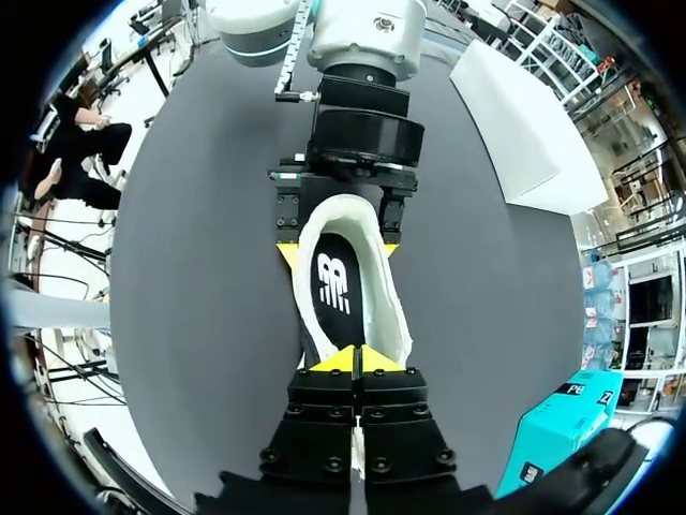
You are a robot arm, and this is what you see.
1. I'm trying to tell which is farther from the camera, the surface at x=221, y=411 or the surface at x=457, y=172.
The surface at x=457, y=172.
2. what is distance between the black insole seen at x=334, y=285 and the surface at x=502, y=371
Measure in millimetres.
Approximately 299 mm.
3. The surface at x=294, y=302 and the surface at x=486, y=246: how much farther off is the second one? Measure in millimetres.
Approximately 63 mm.
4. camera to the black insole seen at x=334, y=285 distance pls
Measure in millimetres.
Approximately 214 mm.
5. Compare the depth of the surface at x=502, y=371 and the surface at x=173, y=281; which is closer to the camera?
The surface at x=173, y=281.
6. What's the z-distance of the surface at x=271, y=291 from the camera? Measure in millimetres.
Approximately 239 mm.
